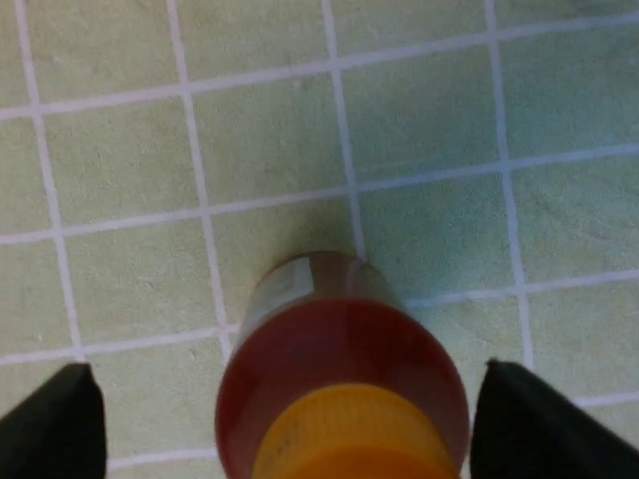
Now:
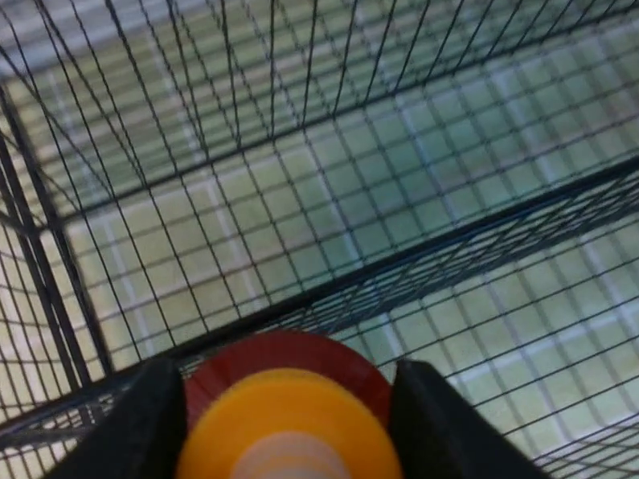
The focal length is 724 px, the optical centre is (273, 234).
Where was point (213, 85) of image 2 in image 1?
out of view
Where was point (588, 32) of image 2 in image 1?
out of view
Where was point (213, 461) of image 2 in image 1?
moved
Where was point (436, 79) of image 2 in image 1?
out of view
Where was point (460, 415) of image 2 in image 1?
on the gripper
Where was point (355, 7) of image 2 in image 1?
out of view
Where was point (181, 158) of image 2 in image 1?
out of view
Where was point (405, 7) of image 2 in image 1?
out of view
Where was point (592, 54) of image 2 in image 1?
out of view
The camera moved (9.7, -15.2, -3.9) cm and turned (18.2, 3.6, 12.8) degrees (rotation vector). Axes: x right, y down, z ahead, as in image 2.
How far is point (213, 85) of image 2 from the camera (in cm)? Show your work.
Same point in image 1: out of view, so can't triangulate
Depth ≈ 32.7 cm
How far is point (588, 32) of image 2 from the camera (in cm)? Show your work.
Same point in image 1: out of view, so can't triangulate
Depth ≈ 33.5 cm
